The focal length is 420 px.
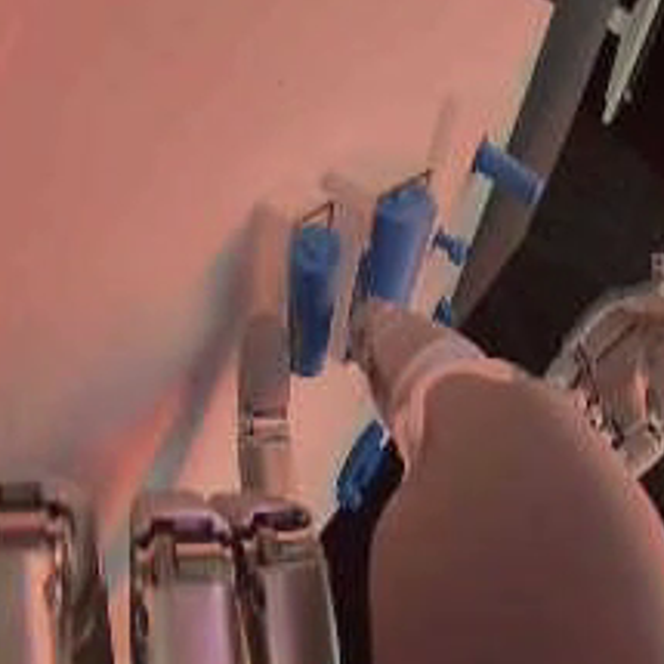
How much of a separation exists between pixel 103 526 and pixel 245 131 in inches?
4.13

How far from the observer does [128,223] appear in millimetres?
86

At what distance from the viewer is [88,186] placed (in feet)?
0.243

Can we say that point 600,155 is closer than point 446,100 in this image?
No

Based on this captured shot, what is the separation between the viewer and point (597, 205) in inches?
49.18

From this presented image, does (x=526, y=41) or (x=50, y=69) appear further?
(x=526, y=41)

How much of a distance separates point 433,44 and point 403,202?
0.061 meters

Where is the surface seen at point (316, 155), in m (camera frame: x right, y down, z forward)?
(-0.005, -0.046, 0.132)

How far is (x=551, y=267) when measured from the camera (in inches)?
46.70

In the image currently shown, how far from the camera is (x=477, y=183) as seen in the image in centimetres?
27.9

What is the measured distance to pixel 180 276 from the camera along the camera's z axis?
106 millimetres

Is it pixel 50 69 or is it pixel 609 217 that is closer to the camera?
pixel 50 69

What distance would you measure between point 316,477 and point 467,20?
0.819 ft

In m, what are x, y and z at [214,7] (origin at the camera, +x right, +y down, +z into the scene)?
(-0.024, -0.056, 0.079)

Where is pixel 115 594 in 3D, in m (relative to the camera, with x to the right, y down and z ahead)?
(-0.086, 0.078, 0.134)

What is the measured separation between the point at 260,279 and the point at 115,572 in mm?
101

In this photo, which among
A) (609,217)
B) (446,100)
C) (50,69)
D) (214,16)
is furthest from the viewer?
(609,217)

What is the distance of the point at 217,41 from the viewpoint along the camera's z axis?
3.32 inches

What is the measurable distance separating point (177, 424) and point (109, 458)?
0.027 m

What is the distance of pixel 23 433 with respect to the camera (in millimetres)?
79

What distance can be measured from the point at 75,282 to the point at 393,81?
12.1cm

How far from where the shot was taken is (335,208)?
0.135 metres

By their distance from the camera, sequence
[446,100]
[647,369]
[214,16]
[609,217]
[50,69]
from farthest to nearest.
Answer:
1. [609,217]
2. [647,369]
3. [446,100]
4. [214,16]
5. [50,69]
